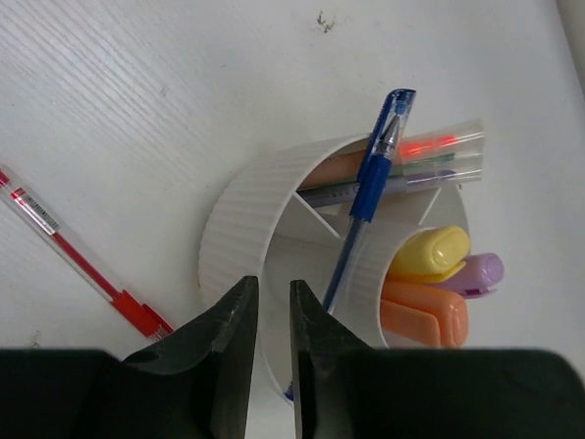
Q: how much further does the gripper need to advance to be level with the white divided cup
[cm]
A: 1.8 centimetres.
Q: Is the pointing axis of your fingers within 2.2 centimetres of the white divided cup?
A) No
B) Yes
A: B)
